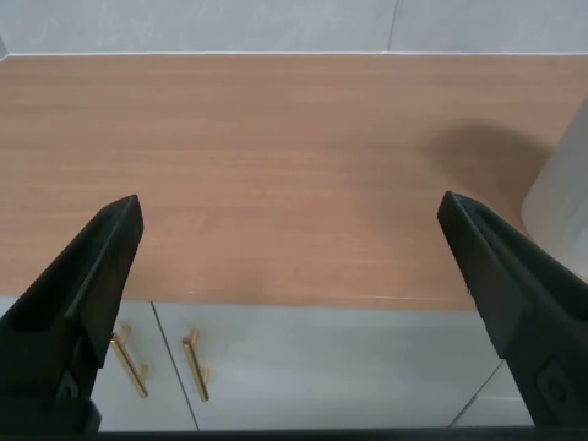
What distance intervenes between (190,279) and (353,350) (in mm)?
212

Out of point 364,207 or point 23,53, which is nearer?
point 364,207

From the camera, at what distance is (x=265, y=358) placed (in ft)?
1.571

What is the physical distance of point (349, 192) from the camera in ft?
1.589

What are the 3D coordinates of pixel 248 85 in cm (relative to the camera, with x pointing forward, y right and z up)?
(70.8, -8.3, 24.1)

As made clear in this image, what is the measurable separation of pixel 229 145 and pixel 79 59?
0.480 metres

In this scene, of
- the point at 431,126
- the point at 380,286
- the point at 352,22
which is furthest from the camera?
the point at 352,22

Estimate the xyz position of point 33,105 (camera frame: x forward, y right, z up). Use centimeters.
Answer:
(63.4, -43.7, 19.3)

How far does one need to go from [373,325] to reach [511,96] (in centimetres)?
51.3

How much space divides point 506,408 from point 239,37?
80.2 centimetres

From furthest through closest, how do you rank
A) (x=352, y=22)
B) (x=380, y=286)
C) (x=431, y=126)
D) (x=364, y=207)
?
(x=352, y=22) → (x=431, y=126) → (x=364, y=207) → (x=380, y=286)

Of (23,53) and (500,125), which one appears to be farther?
(23,53)

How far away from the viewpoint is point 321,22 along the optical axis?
2.586 feet

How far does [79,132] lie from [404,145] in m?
0.475

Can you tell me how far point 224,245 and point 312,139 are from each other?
0.778ft

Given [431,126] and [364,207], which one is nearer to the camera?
[364,207]

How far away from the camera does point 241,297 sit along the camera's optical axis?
366mm

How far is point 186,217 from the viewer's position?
0.441 meters

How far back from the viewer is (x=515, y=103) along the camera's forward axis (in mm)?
682

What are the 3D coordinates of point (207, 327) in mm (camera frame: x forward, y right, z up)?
(423, -93, -116)

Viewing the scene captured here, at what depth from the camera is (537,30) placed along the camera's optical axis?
0.809 meters

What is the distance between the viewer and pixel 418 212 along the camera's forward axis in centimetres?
46.2

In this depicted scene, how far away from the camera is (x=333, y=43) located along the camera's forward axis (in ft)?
2.685
